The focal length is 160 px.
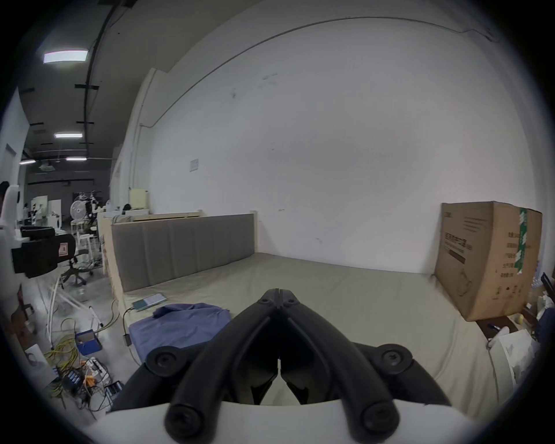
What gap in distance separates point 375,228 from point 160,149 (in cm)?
415.3

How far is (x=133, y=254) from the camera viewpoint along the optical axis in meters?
0.619

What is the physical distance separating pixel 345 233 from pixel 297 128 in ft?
3.141

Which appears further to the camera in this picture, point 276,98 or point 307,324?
point 276,98

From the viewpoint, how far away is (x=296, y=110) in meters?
1.250

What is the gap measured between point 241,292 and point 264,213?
0.860 m

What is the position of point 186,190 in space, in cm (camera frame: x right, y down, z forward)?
(-137.2, -48.1, 221.8)

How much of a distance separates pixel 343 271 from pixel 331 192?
1.906ft

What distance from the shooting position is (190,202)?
7.065 feet

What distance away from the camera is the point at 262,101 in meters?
1.421

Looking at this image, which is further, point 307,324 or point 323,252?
point 323,252

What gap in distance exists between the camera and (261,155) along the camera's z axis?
4.817ft

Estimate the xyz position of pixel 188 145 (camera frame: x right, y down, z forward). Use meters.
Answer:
(-1.395, -1.203, 2.167)

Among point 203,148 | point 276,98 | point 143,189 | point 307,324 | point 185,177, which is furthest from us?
point 143,189

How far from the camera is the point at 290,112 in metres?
1.282

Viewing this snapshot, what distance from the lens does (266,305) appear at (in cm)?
8.5

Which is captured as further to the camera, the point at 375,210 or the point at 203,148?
the point at 203,148

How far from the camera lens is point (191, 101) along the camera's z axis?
2206 mm

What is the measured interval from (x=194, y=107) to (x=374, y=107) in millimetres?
2651

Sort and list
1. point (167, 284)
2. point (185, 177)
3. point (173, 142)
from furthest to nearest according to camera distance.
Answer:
point (173, 142)
point (185, 177)
point (167, 284)

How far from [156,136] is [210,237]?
4067 millimetres

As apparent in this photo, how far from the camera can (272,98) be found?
4.452ft

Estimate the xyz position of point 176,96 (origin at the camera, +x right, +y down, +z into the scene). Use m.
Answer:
(-2.140, -2.678, 2.379)
